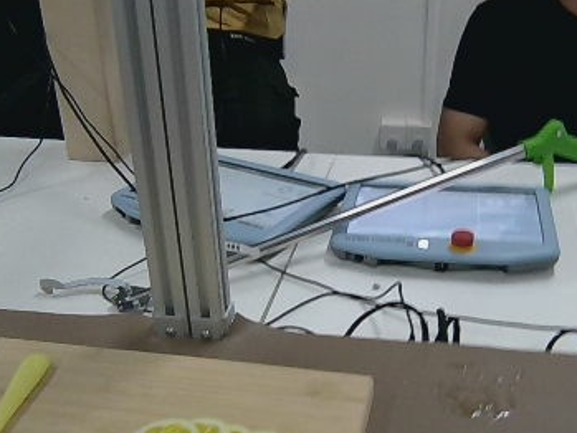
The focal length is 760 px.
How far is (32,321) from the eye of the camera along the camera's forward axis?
2.383 ft

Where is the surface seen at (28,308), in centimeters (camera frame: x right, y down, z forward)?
(-31.0, 11.1, 94.4)

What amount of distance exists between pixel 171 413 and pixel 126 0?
11.93 inches

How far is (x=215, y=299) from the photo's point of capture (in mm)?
659

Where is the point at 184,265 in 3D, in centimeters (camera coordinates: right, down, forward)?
(-8.7, 4.1, 64.9)

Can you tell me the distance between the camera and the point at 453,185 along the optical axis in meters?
1.14

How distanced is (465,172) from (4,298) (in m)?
0.63

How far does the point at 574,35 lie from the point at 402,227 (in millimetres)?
632

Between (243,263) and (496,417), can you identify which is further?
(243,263)

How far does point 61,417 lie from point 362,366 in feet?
0.79

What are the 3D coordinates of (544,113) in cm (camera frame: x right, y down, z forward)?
(49.1, -19.9, 143.9)

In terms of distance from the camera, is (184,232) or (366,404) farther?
(184,232)

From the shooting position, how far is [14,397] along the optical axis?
598 millimetres

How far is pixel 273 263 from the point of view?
1013mm

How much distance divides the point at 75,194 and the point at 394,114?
60.27 inches

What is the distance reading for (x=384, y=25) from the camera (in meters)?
2.45

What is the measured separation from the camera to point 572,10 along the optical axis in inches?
54.80

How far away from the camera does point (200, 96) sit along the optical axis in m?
0.58

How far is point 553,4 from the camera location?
4.614 ft

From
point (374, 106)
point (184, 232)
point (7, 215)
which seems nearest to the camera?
point (184, 232)

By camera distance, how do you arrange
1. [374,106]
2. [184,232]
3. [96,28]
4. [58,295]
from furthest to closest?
[374,106], [96,28], [58,295], [184,232]

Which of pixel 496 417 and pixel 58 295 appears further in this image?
pixel 58 295

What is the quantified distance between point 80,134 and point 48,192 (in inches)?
5.62
